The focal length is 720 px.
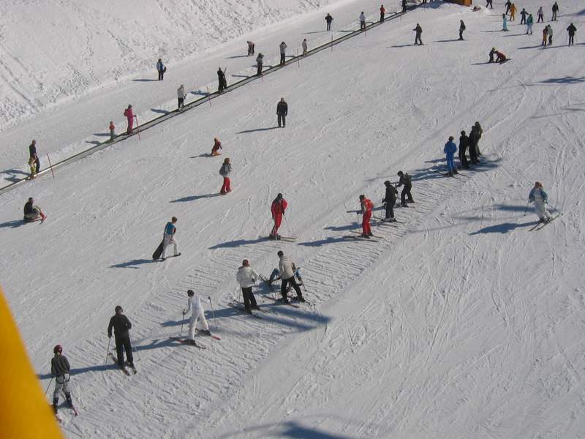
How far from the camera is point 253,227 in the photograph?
18.4 metres

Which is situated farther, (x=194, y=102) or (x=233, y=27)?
(x=233, y=27)

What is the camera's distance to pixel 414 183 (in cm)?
1995

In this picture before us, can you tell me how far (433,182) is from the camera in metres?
19.9

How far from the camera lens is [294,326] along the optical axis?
1369 centimetres

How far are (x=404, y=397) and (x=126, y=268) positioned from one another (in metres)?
8.22

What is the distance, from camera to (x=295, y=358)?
41.9ft

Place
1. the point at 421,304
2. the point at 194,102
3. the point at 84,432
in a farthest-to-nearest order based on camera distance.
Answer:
1. the point at 194,102
2. the point at 421,304
3. the point at 84,432

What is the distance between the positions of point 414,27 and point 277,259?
23.4m

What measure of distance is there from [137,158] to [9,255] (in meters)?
6.76

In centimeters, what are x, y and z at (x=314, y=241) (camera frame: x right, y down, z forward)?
(54, 54, 1722)

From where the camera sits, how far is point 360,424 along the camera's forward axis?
11117 mm

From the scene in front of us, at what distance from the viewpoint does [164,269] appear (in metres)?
16.8

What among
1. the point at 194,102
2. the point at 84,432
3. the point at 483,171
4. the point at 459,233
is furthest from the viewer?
the point at 194,102

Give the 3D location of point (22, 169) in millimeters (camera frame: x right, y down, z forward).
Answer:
(-9532, -1767, 25297)

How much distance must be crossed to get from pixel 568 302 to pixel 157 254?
916 cm

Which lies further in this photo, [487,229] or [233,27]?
[233,27]

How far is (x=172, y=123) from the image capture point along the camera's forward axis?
2753cm

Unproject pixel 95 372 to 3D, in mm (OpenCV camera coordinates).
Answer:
(-3592, 2792, 13070)

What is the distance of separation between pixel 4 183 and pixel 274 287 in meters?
13.5

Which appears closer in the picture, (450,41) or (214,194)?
(214,194)

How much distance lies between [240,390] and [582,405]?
17.9 ft

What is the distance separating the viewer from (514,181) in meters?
19.4
